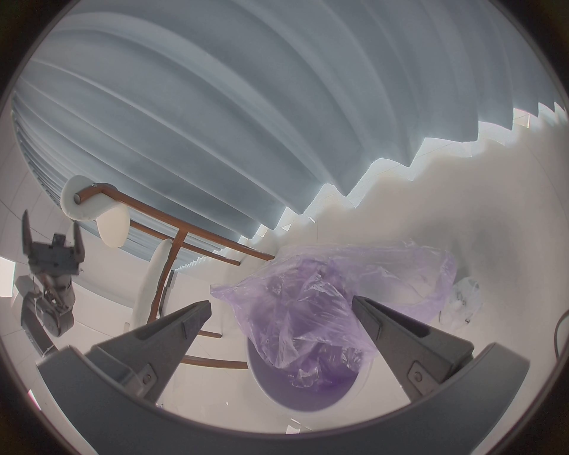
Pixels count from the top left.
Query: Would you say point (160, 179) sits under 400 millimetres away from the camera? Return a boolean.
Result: false
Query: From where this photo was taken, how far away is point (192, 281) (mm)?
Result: about 1513 millimetres
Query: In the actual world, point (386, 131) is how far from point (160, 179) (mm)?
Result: about 826 millimetres
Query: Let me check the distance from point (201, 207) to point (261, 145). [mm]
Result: about 422 millimetres
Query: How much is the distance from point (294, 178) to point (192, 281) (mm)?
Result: about 1646 millimetres
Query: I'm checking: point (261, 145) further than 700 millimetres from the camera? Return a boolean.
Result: false
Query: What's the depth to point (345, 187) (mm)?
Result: about 460 millimetres
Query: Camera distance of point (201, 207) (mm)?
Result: about 659 millimetres
